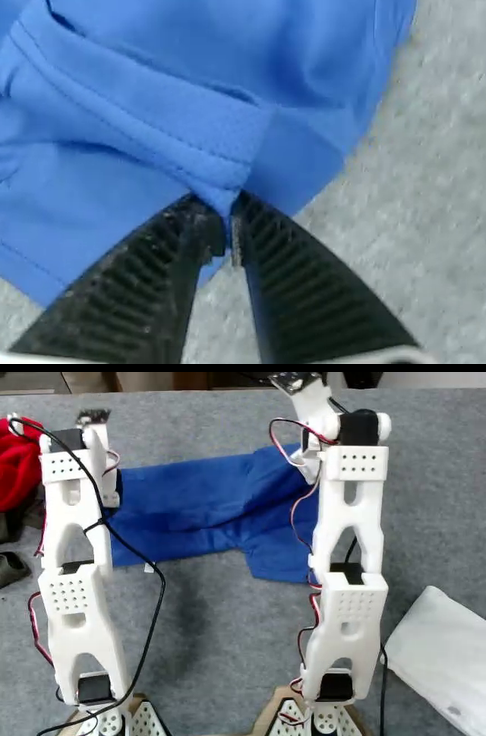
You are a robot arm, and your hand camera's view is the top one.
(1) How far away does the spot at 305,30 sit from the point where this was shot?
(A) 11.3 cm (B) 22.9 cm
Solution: (B) 22.9 cm
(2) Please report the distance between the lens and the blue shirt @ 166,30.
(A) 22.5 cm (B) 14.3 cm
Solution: (A) 22.5 cm
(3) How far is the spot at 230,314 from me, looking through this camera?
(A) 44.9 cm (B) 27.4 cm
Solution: (B) 27.4 cm
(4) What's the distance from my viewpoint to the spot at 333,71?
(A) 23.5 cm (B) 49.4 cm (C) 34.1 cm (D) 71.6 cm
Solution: (A) 23.5 cm
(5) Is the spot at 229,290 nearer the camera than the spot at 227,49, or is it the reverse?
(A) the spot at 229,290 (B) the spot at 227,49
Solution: (B) the spot at 227,49
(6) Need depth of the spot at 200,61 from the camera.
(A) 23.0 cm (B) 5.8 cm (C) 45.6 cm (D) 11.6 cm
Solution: (A) 23.0 cm
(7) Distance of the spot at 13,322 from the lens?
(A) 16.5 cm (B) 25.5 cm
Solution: (B) 25.5 cm
